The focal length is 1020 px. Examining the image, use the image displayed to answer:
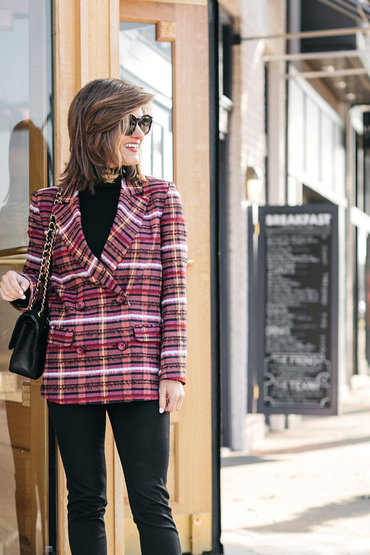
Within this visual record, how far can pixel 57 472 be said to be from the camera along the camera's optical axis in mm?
3821

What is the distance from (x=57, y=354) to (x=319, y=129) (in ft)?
35.0

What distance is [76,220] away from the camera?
3.25 m

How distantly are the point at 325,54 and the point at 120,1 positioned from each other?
17.3 ft

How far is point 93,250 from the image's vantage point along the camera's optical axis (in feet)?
10.6

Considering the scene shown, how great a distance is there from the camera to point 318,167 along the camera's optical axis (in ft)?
44.1

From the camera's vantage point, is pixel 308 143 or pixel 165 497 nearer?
pixel 165 497

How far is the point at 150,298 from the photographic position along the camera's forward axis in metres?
3.22

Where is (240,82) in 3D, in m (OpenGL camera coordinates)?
(0.50, 1.76, -9.42)

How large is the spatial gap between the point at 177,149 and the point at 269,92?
230 inches

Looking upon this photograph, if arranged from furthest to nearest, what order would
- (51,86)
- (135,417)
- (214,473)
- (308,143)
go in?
(308,143) → (214,473) → (51,86) → (135,417)

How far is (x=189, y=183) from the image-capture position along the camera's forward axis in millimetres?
5149

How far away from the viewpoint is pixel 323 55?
9.96 meters

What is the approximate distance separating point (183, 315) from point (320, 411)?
5945mm

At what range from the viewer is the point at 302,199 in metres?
12.3

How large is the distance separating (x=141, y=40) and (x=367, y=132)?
12.0m

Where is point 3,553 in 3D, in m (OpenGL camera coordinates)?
(-0.68, -1.03, -3.77)

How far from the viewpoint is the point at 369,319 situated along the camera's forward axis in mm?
19503

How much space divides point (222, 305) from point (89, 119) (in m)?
6.24

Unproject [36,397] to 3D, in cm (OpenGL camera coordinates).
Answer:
(-57, -46, -387)

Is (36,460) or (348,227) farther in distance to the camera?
(348,227)

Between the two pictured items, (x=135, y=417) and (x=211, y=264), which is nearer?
(x=135, y=417)

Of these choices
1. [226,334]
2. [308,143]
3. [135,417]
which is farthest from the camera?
[308,143]
